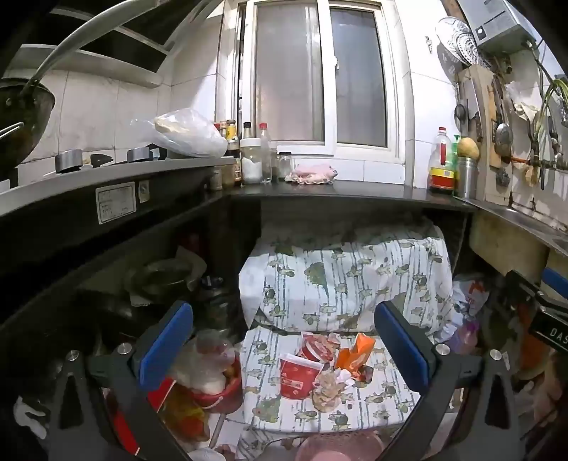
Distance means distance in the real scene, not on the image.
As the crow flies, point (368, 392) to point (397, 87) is 121 cm.
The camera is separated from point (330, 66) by 76 cm.
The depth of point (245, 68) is 80 cm.
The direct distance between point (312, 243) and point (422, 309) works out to 44 cm.
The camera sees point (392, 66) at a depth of 73 cm.
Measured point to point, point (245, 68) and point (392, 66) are 73 cm apart.
